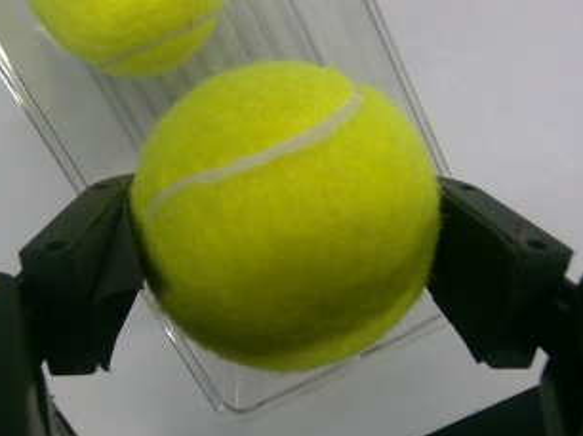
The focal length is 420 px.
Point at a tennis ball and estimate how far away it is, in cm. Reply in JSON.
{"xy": [136, 37], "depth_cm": 13.2}
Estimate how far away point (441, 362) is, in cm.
21.8
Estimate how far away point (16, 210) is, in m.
0.19
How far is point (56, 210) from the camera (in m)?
0.19
